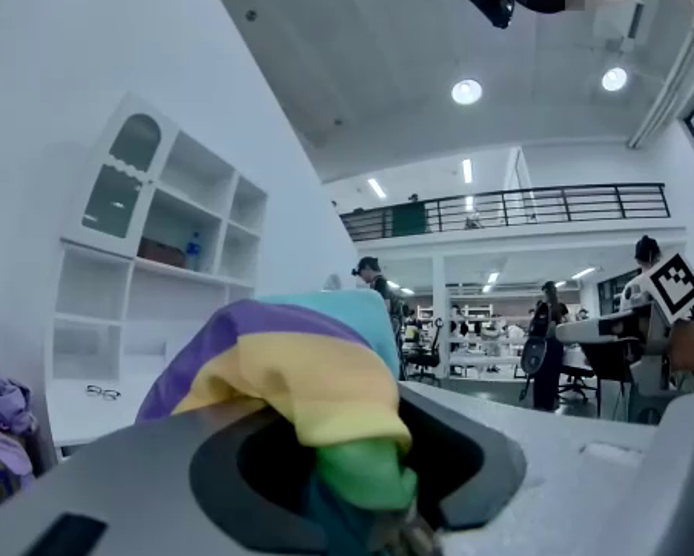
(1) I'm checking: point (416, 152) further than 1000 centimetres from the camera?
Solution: nope
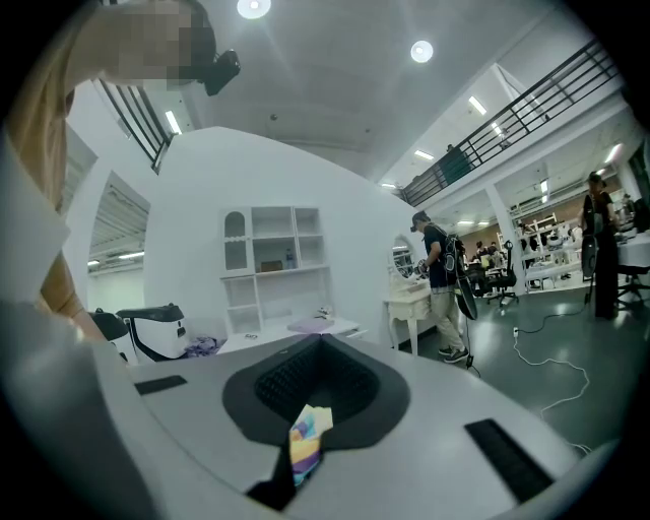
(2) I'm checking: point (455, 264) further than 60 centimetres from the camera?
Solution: yep
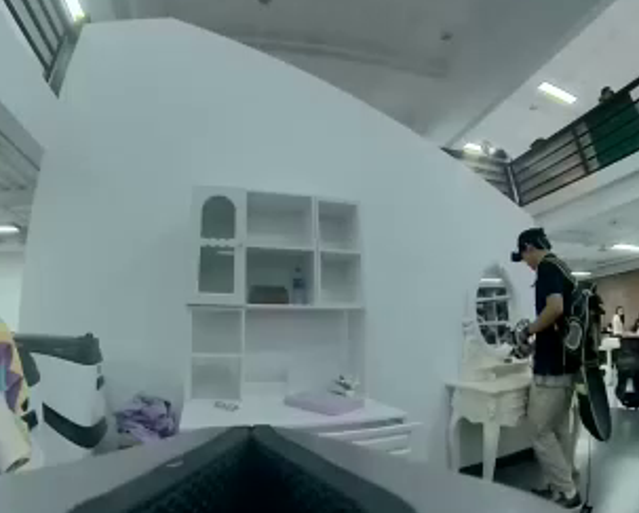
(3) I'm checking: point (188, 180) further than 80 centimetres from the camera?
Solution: yep
